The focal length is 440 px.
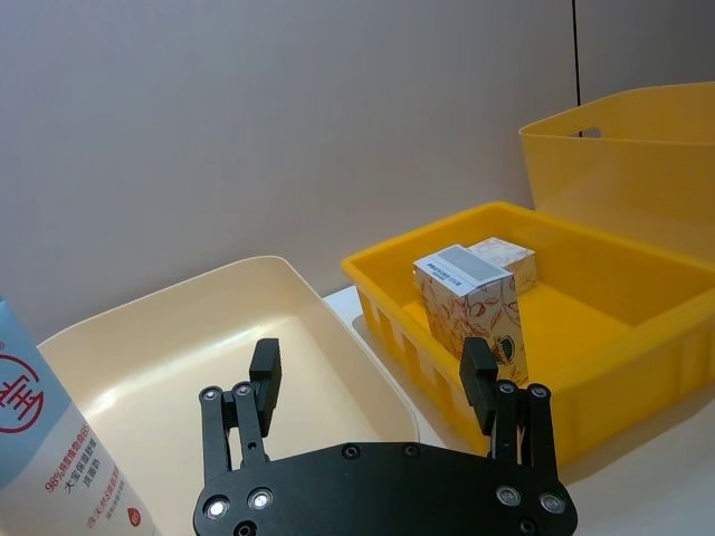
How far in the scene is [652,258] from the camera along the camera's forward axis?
29.0cm

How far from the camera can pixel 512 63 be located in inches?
20.17

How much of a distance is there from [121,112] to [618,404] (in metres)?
0.436

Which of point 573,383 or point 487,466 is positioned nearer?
point 487,466

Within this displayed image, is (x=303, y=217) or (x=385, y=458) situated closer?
(x=385, y=458)

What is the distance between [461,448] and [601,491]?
78 mm

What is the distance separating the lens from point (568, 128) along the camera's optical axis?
20.71 inches

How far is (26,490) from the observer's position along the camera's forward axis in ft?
0.609

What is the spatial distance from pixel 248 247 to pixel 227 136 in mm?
114

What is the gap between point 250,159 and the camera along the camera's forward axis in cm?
43.8

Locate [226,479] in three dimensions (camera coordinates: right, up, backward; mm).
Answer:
(-36, -58, -122)

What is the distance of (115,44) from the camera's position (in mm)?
368

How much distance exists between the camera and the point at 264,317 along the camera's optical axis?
46.9 centimetres

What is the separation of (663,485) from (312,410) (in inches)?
8.82

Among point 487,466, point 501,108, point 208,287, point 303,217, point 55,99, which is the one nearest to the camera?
point 487,466

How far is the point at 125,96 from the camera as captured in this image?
1.254 ft

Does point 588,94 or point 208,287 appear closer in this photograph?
point 208,287

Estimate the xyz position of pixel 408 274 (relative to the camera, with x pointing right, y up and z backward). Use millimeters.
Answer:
(51, -4, -430)

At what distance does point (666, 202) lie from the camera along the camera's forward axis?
14.29 inches

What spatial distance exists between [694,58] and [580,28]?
215 mm

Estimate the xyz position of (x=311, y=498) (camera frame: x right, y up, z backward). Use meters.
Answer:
(-0.012, -0.060, -0.115)

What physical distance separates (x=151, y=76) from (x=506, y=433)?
15.79 inches

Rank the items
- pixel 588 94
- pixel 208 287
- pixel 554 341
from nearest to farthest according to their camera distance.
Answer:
1. pixel 554 341
2. pixel 208 287
3. pixel 588 94
